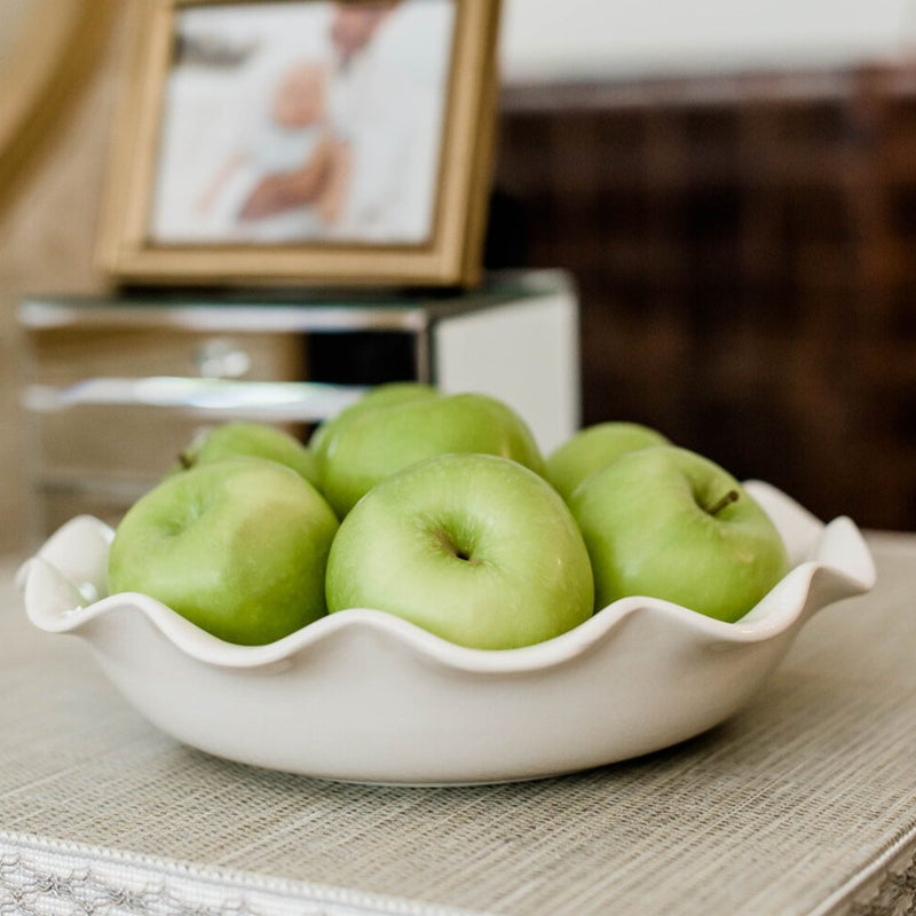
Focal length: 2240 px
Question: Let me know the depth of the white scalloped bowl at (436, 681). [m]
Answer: 0.656 meters

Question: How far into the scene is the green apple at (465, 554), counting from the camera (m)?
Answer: 0.689 meters

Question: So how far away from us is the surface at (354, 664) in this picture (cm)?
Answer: 65.9 centimeters

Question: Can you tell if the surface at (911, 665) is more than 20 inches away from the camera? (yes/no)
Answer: yes

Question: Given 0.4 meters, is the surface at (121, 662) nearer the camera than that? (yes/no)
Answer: no

